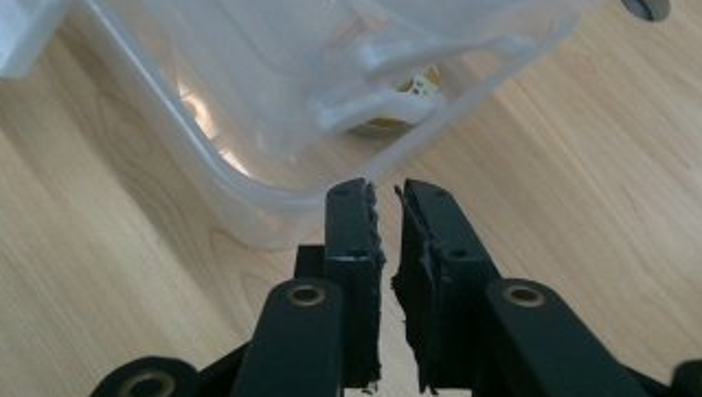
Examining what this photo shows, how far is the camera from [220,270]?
23.9cm

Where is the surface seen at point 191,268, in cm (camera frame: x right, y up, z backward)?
(-7.9, -3.5, -23.6)

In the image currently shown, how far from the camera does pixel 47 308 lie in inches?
8.47

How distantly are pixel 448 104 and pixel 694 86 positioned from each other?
0.210m

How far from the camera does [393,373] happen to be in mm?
243

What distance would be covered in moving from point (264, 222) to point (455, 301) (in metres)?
0.184

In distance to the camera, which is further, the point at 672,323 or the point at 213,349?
the point at 672,323

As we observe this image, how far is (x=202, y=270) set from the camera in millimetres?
237

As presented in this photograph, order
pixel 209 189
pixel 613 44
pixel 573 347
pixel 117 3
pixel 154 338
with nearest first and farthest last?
pixel 573 347
pixel 154 338
pixel 209 189
pixel 117 3
pixel 613 44

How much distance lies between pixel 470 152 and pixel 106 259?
0.212 meters

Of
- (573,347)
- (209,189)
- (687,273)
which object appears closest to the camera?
(573,347)

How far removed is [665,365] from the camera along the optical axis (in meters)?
0.280

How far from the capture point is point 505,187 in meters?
0.294

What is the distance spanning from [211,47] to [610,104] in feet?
0.893

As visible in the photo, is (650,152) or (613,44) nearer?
(650,152)

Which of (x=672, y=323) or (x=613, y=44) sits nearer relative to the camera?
(x=672, y=323)

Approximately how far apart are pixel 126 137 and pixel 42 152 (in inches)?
1.57

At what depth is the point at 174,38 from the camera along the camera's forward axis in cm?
27.2

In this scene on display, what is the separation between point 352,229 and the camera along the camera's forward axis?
0.089 meters

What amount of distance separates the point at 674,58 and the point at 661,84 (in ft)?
0.106

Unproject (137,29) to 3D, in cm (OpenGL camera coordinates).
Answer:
(-12.3, 9.7, -26.8)

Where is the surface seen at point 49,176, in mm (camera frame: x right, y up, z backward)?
(-150, 11, -234)

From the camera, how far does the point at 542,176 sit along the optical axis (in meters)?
0.302
